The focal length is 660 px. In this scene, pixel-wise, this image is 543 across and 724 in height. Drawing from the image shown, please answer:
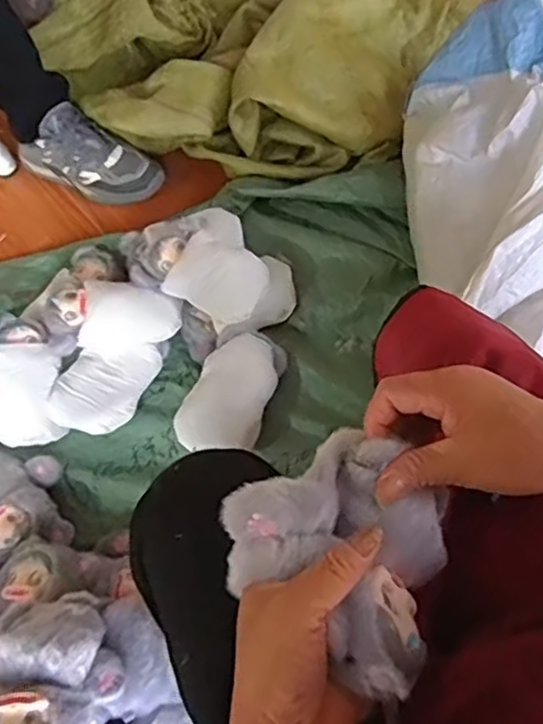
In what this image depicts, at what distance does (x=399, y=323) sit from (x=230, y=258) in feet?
1.316

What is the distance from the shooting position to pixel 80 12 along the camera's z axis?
44.73 inches

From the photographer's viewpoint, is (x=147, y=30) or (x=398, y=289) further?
(x=147, y=30)

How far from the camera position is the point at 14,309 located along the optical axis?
1048 mm

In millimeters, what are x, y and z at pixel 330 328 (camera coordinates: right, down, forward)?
(92, -52, 977)

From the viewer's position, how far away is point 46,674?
0.690 metres

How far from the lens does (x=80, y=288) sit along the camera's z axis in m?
0.953

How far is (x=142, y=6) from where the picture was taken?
1.100 m

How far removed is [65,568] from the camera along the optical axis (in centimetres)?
81.7

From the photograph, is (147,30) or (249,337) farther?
(147,30)

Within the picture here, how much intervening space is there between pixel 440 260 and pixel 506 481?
2.014ft

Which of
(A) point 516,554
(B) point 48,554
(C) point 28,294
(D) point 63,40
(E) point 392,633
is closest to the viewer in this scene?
(E) point 392,633

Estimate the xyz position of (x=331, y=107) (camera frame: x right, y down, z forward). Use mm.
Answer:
(94, -392, 982)

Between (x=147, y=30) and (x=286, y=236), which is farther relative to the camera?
(x=147, y=30)

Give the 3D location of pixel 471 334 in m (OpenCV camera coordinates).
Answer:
(0.155, -0.022, 0.488)

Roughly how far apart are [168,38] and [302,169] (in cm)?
34.1

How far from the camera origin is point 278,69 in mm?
975

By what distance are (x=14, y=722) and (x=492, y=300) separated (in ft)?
2.176

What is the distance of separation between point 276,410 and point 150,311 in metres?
0.227

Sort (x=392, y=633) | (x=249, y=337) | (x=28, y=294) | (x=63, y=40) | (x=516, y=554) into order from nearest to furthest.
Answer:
(x=392, y=633), (x=516, y=554), (x=249, y=337), (x=28, y=294), (x=63, y=40)

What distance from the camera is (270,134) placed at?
1.037m

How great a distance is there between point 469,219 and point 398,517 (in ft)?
1.992

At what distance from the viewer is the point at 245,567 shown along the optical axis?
38.0 cm
